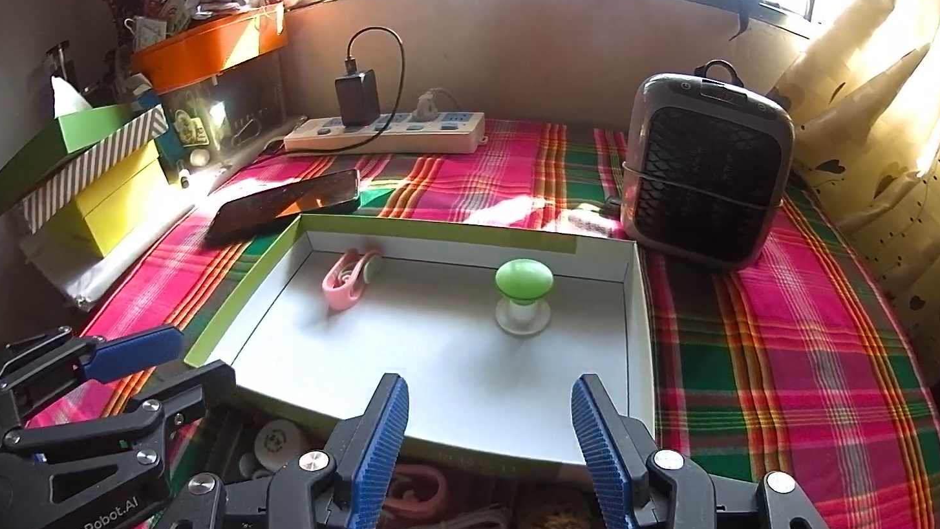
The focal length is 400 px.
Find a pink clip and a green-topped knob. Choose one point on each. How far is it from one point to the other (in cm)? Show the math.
Pink clip: pixel (350, 280), depth ≈ 24.0 cm
Green-topped knob: pixel (523, 296), depth ≈ 20.9 cm
Gap across the image ≈ 10.5 cm
Depth gap = 24.0 − 20.9 = 3.1 cm
Total distance = √(gap across the image² + depth gap²) = √(10.5² + 3.1²) = 10.9 cm
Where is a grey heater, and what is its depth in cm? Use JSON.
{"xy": [706, 173], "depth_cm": 22.3}
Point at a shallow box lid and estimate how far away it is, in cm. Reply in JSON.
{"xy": [638, 341], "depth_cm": 19.3}
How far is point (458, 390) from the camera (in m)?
0.202
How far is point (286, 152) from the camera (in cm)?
44.4
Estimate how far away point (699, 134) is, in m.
0.212
